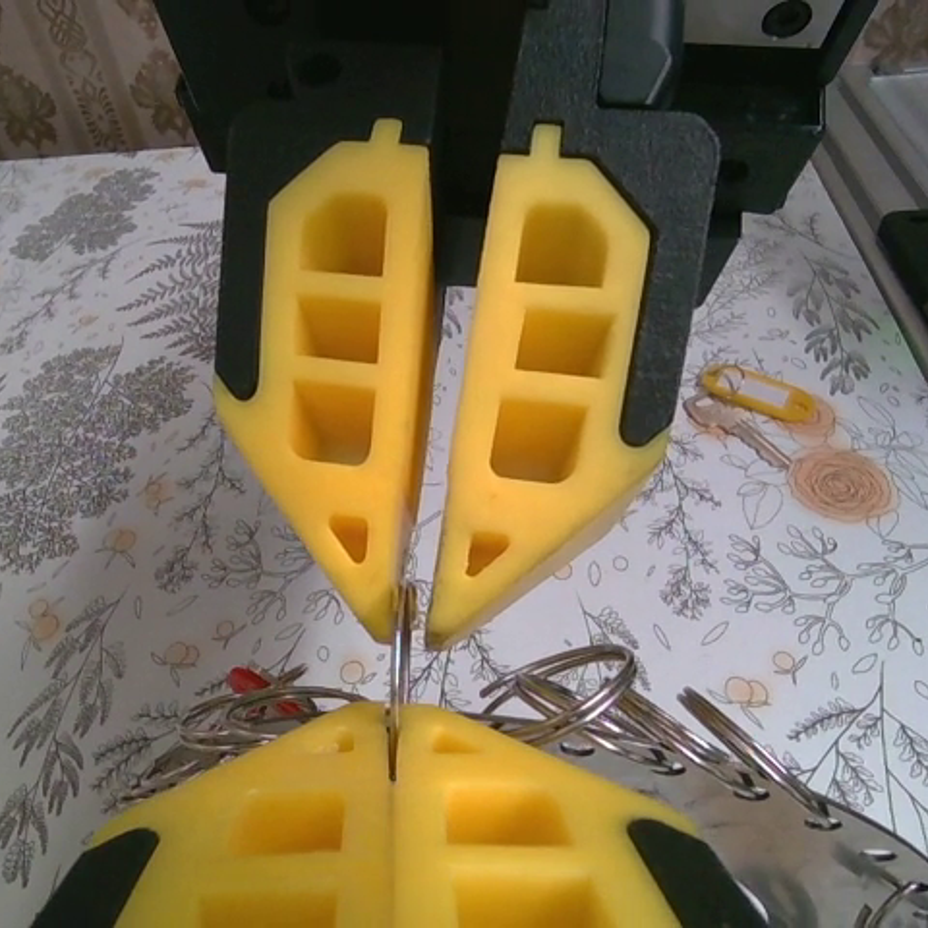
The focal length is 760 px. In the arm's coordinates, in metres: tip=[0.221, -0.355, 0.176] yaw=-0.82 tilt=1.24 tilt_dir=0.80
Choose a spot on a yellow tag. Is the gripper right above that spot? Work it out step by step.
Yellow tag: pixel (758, 397)
Going straight down, the gripper lands: below the image
Offset right in the image ≈ 0.148 m
Offset up in the image ≈ 0.219 m
Image right, in the arm's axes = (cos(yaw), sin(yaw)) = (cos(-0.82), sin(-0.82)) = (0.682, -0.731)
Image up, in the arm's axes = (-sin(yaw), cos(yaw)) = (0.731, 0.682)
Move = offset right · image right + offset up · image up = 0.148 · (0.682, -0.731) + 0.219 · (0.731, 0.682) = (0.261, 0.041) m
Target = tip + move = (0.221, -0.355) + (0.261, 0.041) = (0.482, -0.314) m
Length of the move = √(0.261² + 0.041²) = 0.264 m
Lined up (within 0.02 m)? 0.264 ≥ 0.02, so no
